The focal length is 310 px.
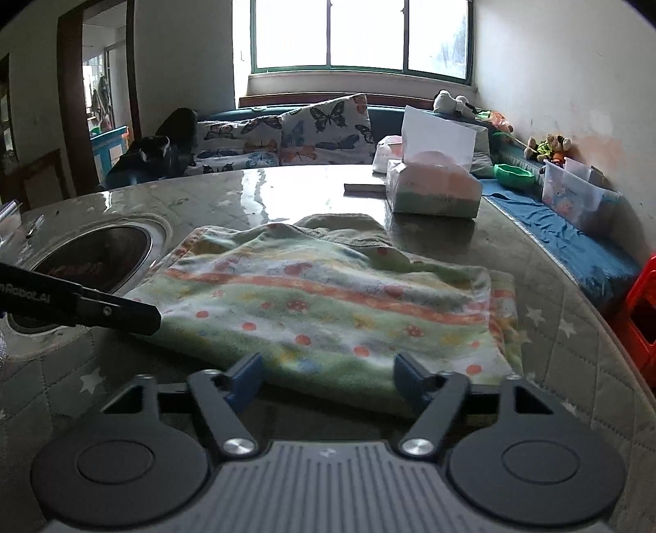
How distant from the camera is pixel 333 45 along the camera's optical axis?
2142mm

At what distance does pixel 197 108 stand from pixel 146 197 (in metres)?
1.784

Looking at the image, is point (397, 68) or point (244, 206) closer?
point (244, 206)

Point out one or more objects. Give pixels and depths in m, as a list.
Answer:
- tissue box (435, 189): 0.363 m
- blue mat (566, 242): 1.000 m

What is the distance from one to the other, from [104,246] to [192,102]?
1.983 m

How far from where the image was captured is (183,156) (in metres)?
1.695

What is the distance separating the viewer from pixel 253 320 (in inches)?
7.72

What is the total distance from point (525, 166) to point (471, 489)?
2.106 meters

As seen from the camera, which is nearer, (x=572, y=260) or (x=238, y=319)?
(x=238, y=319)

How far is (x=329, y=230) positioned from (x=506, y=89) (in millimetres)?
2574

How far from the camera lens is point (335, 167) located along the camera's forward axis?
0.576m

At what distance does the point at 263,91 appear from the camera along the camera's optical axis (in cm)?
222.2

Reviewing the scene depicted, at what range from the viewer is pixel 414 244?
327 mm

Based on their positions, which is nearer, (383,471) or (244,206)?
(383,471)

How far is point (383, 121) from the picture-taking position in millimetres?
1799

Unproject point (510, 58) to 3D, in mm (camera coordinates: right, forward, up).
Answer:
(1459, 1591, 1809)

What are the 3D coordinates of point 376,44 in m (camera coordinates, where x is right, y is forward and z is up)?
(0.450, 2.129, 2.203)

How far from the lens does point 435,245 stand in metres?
0.325
